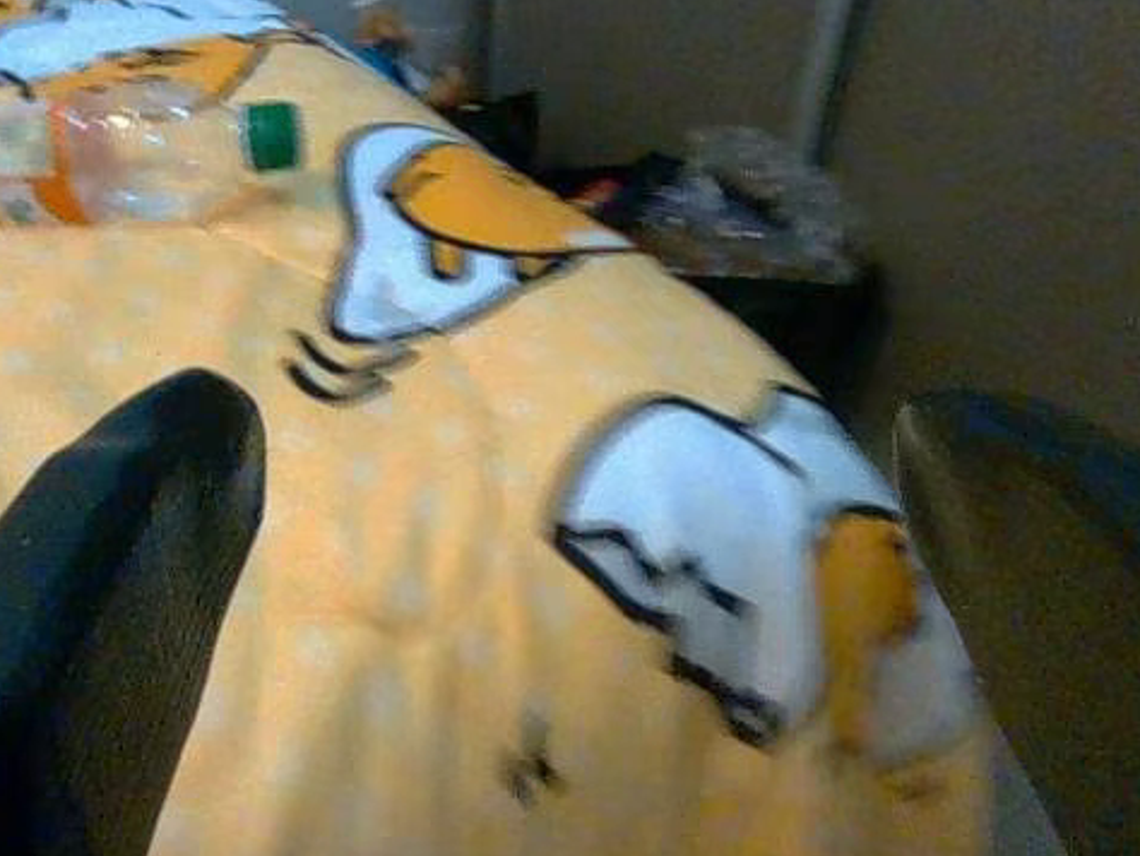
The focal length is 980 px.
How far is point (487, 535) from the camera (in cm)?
29.5
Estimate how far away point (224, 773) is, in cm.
24.1
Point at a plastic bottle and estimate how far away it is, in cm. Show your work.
Location: (147, 150)
Edges: (58, 102), (66, 222)
Size in pixels = √((66 − 58)² + (222 − 102)²) = 120 px
True size ≈ 4.7 cm
Depth = focal length × true size ÷ size in pixels = 980 × 4.7 ÷ 120 = 38.4 cm
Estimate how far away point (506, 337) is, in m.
0.360
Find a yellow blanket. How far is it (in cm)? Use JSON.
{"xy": [532, 662], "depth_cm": 28.3}
